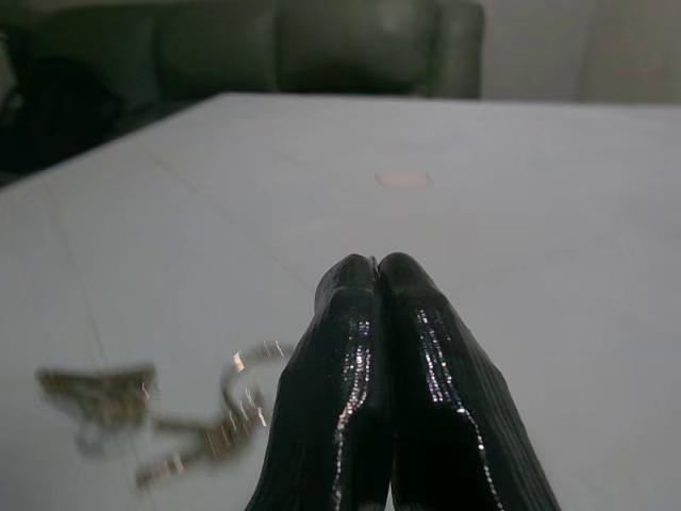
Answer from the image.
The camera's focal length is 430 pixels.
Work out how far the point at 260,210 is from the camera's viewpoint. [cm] 35.2 cm
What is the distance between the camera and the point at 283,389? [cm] 6.6 cm
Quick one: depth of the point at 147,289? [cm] 25.7 cm
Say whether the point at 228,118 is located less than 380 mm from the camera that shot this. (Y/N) N
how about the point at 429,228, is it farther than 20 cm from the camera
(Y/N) Y
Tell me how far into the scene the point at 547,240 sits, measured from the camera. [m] 0.290 m
